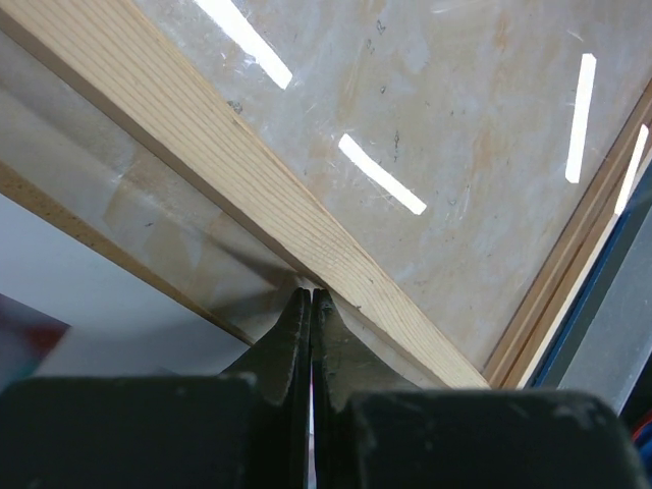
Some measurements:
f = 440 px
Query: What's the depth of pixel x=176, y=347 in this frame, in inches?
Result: 4.7 in
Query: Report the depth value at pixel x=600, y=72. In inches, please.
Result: 10.4 in
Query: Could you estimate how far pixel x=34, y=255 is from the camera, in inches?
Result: 3.5 in
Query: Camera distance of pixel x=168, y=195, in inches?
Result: 4.2 in
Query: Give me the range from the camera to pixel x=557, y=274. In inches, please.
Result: 11.7 in
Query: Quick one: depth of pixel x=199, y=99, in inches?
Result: 3.7 in
